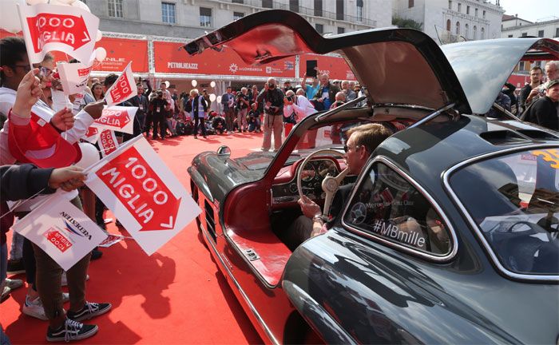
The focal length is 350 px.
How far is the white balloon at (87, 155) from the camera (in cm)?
248.3
